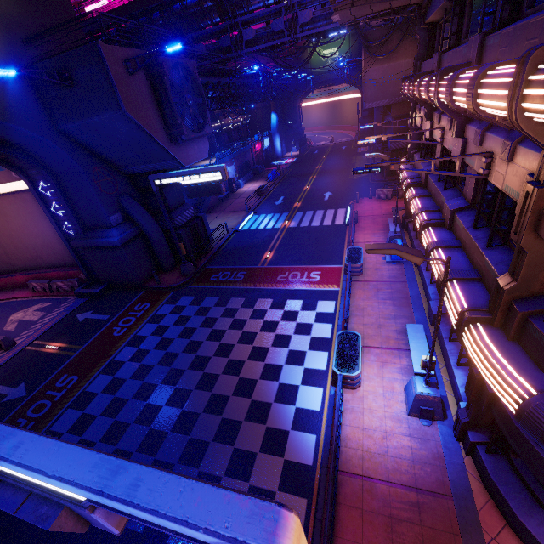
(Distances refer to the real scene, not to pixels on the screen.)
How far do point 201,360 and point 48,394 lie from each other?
7.46 m

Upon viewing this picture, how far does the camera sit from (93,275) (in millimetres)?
21891

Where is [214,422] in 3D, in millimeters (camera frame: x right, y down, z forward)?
(-2187, 5751, 10367)

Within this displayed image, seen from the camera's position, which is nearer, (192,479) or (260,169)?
(192,479)

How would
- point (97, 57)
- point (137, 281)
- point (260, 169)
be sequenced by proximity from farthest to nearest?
point (260, 169), point (137, 281), point (97, 57)

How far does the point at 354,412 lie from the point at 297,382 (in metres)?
2.49

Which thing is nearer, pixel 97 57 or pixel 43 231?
pixel 97 57

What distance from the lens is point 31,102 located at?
551 inches

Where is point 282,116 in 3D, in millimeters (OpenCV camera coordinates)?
(2269, -33132, 58094)

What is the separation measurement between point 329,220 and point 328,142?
48.2 m

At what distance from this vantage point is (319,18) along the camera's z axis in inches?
878

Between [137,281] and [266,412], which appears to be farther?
[137,281]

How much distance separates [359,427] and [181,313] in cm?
1175

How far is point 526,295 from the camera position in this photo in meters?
5.32

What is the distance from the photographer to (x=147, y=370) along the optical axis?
13.3 meters

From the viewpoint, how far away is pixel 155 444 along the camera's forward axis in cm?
1008

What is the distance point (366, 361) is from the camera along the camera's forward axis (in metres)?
11.2

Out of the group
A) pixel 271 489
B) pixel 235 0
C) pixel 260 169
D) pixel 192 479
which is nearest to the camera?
pixel 192 479

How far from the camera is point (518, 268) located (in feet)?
16.9

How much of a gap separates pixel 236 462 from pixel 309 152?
58294mm

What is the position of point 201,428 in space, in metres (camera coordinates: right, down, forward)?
(-2.68, 5.92, 10.27)

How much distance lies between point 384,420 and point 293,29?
28.8m

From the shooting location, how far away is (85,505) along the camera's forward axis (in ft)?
9.17
